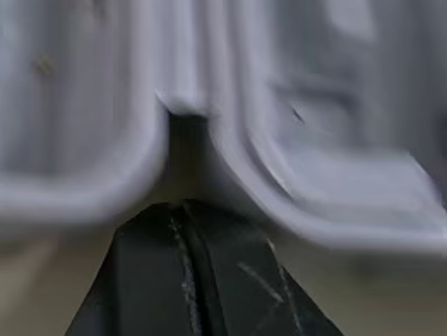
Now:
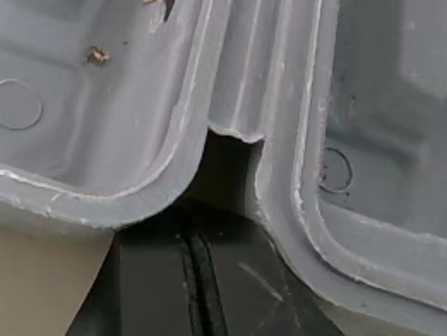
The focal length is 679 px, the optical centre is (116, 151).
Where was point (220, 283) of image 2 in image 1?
on the gripper
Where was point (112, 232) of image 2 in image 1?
on the gripper
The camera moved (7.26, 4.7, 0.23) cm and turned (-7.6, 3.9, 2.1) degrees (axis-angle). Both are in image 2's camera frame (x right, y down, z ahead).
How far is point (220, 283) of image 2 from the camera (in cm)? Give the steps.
In image 1: it moves with the camera, so can't triangulate
Depth ≈ 7.1 cm
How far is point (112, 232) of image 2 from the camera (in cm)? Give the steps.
In image 1: it moves with the camera, so can't triangulate
Depth ≈ 8.2 cm
